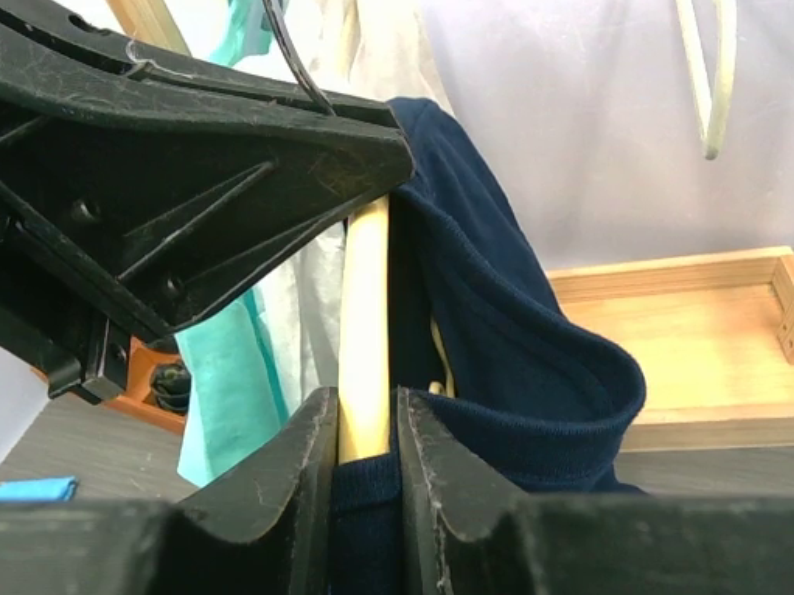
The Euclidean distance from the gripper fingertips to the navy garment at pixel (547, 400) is 69 millimetres.
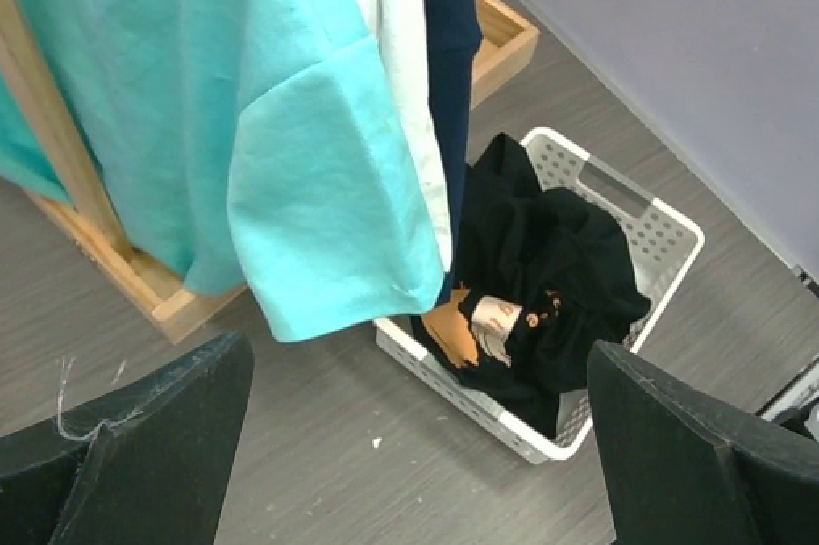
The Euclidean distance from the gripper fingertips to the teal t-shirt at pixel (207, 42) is 211 millimetres.
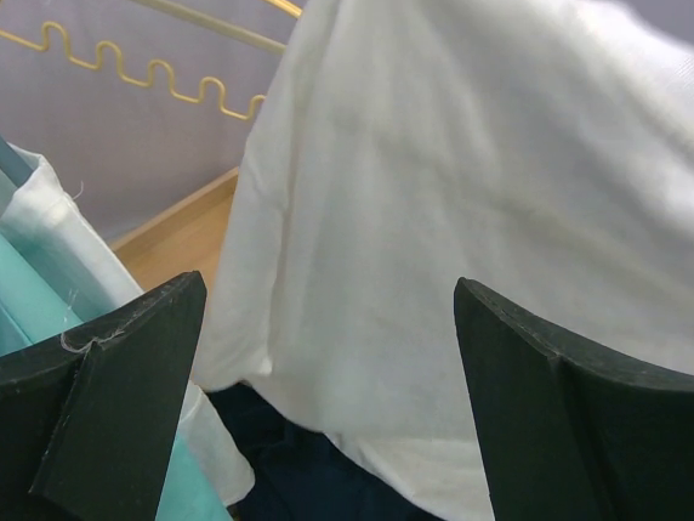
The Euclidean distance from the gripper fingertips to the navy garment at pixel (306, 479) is 335 millimetres.
